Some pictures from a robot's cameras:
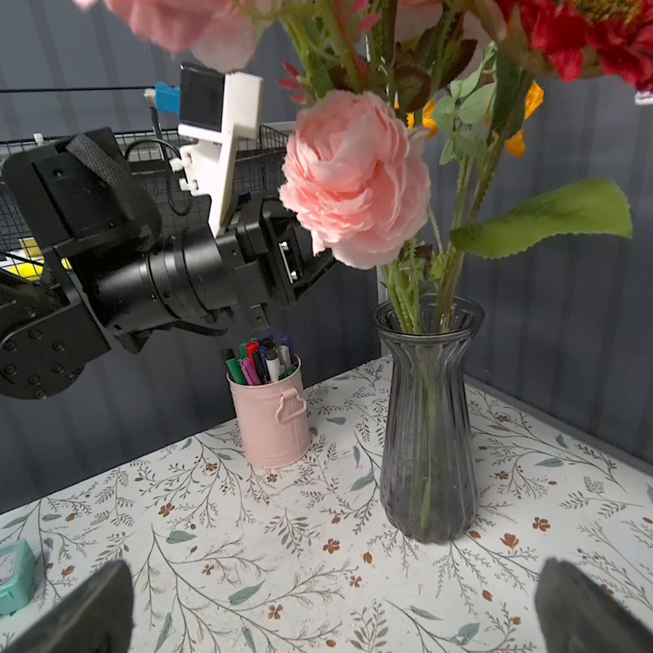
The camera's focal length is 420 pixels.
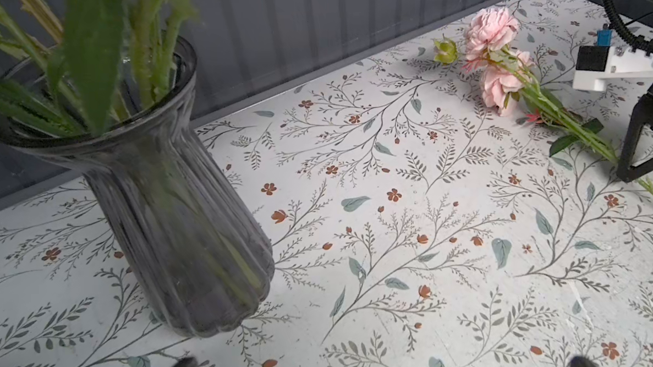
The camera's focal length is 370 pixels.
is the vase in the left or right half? left
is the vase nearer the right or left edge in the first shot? right
